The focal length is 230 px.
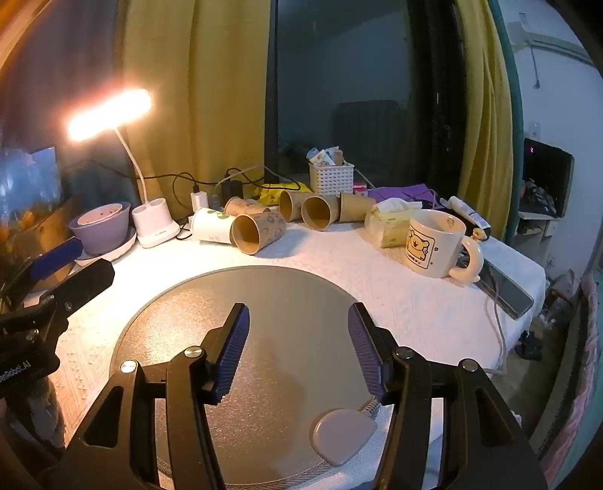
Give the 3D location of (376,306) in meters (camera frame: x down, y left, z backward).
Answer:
(0.076, -0.098, -0.277)

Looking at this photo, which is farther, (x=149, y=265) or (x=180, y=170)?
(x=180, y=170)

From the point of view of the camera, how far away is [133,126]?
34.3 cm

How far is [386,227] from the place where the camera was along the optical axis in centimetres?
38.7

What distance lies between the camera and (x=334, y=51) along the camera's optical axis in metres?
0.627

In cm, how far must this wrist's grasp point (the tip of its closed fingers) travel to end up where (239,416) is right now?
12.1

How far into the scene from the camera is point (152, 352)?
203mm

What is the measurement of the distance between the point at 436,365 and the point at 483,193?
1065 mm

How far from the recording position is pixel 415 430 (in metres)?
0.040

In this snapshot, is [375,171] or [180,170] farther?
[375,171]

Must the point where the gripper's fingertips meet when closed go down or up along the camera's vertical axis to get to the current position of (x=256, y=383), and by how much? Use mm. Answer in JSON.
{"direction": "down", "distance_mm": 89}

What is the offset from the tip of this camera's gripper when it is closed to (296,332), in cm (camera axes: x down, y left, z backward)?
(5.7, 0.4, -11.4)

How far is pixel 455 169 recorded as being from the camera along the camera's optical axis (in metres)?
0.840

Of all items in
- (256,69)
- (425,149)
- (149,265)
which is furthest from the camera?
(425,149)

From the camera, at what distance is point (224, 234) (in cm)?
41.3

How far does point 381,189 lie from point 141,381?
63.7 cm

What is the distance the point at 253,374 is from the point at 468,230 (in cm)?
48.7

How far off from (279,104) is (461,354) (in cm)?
74.1

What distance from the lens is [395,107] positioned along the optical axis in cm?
85.6

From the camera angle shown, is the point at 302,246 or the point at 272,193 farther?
the point at 272,193

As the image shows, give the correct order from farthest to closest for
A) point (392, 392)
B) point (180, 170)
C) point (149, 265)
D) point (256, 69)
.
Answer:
1. point (180, 170)
2. point (256, 69)
3. point (149, 265)
4. point (392, 392)

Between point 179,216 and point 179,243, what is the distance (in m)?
0.106

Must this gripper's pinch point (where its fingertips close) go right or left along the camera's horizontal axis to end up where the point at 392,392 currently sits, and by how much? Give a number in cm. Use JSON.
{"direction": "right", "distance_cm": 3.0}

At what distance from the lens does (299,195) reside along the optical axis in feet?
1.647

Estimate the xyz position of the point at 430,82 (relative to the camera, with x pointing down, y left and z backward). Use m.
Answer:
(-0.773, -0.618, -0.757)

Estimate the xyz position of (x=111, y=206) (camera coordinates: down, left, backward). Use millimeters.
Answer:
(-96, 446, -412)

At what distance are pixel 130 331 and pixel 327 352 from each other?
0.243 metres
